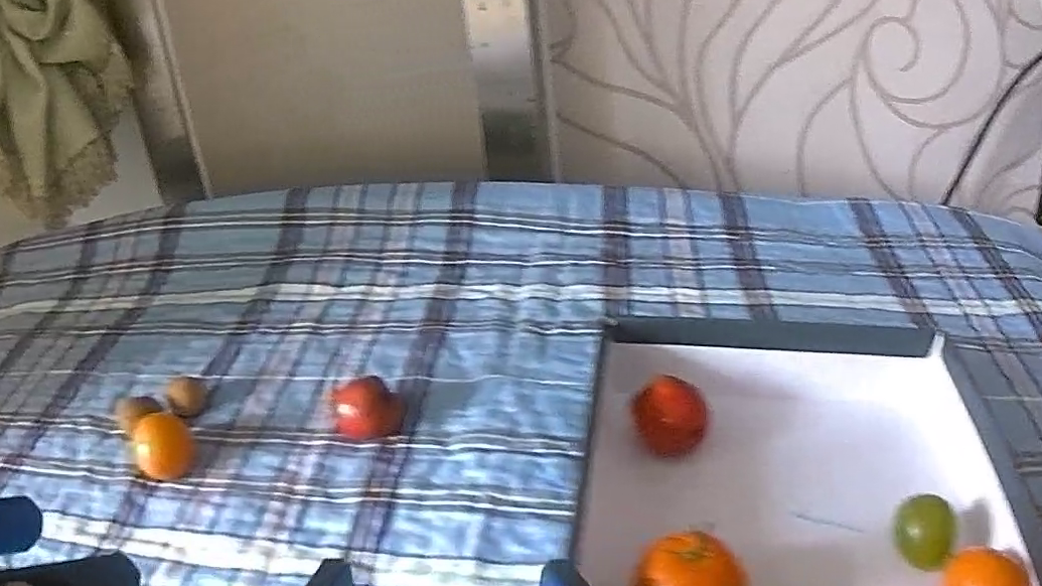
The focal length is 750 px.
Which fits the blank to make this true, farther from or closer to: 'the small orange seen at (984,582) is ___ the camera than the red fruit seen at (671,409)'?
closer to
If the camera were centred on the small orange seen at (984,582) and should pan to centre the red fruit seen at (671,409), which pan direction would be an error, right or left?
right
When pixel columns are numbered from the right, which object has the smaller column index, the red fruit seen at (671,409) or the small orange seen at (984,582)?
the small orange
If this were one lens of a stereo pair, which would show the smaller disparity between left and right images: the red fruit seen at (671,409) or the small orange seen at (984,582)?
the red fruit
